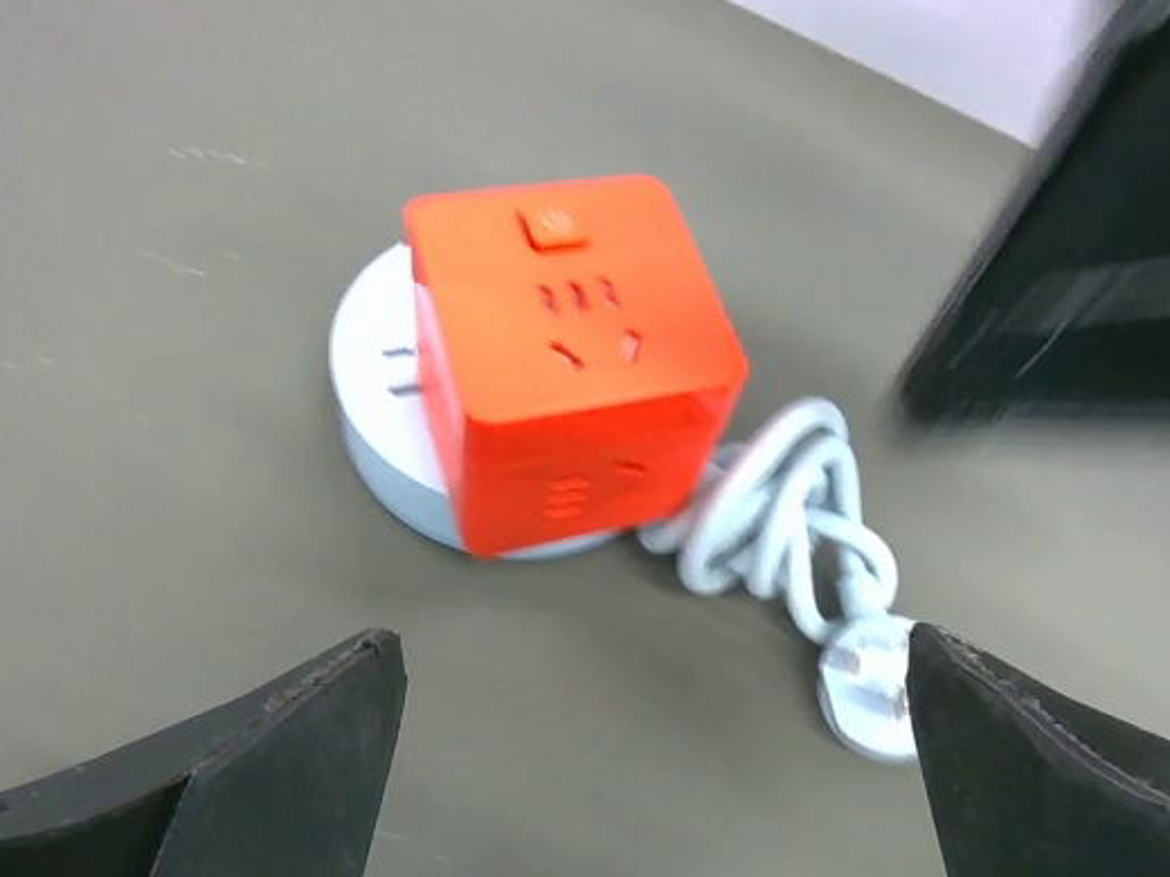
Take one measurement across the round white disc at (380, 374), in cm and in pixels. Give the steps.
Actual size ~ 7.0 cm
Edge pixels: (362, 271), (408, 525)
Size in pixels = sqrt((408 - 362)**2 + (525 - 271)**2) = 258 px
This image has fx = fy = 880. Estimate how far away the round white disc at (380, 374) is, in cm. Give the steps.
Distance = focal length * actual size / size in pixels = 880 * 7.0 / 258 = 23.9 cm
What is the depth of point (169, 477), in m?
0.235
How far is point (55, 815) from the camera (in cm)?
7.4
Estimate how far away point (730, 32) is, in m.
0.374
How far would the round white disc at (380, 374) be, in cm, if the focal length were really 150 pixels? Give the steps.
Distance = focal length * actual size / size in pixels = 150 * 7.0 / 258 = 4.1 cm
